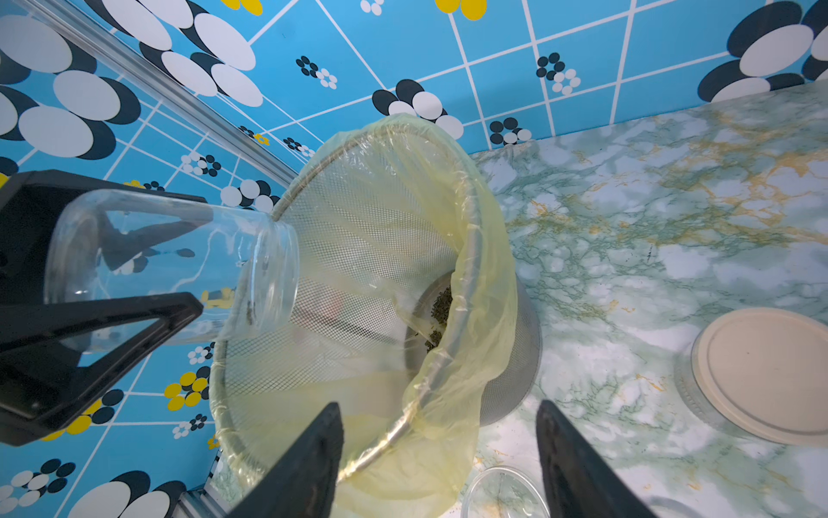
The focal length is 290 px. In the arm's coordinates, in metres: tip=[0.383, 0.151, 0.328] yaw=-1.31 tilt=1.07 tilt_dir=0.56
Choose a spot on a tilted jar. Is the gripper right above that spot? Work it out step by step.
Tilted jar: at (170, 268)
Going straight down, the gripper lands at: (560, 434)
Error right in the image ~ -0.145 m
Error up in the image ~ 0.069 m
Image right, in the arm's axes = (cos(yaw), sin(yaw)) = (cos(-1.31), sin(-1.31)) = (0.258, -0.966)
Image up, in the arm's axes = (-sin(yaw), cos(yaw)) = (0.966, 0.258)
Move = error right * image right + error up * image up = -0.145 * (0.258, -0.966) + 0.069 * (0.966, 0.258) = (0.029, 0.158) m
Goal = tip + move = (0.383, 0.151) + (0.029, 0.158) = (0.412, 0.309) m
Distance to move = sqrt(0.029**2 + 0.158**2) = 0.161 m
Lined up (within 0.02 m)? 0.161 >= 0.02, so no
